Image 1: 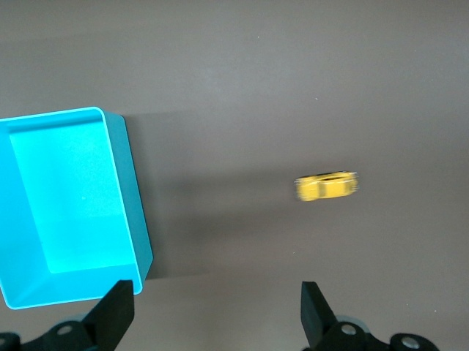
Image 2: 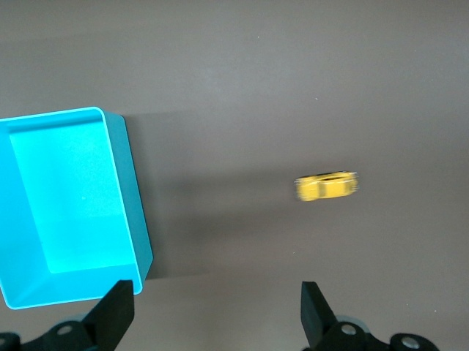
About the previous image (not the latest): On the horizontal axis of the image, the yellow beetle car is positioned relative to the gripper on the right.
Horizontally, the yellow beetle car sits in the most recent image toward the right.
